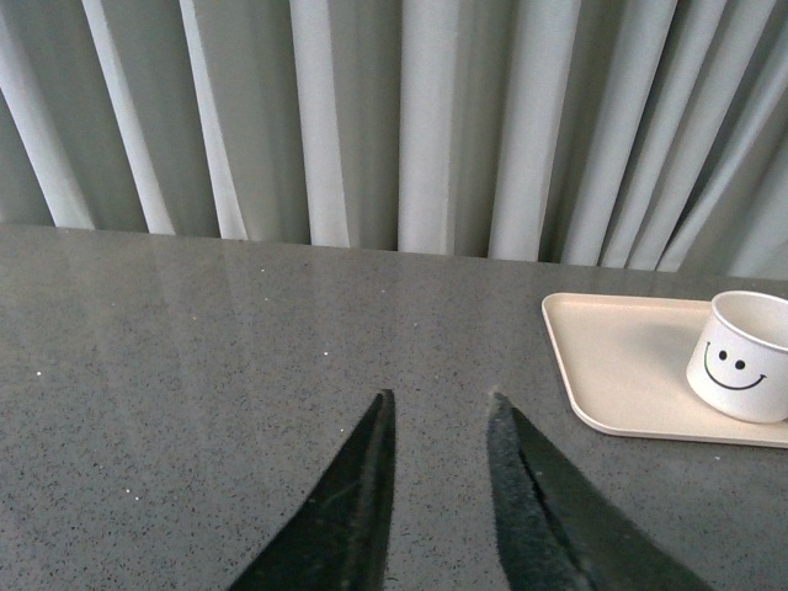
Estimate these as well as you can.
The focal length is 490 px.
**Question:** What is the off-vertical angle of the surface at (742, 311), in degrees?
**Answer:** 26°

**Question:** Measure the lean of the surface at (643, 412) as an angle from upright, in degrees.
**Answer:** 90°

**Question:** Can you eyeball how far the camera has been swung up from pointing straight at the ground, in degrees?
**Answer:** 59°

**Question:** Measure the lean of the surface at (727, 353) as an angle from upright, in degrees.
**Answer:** 4°

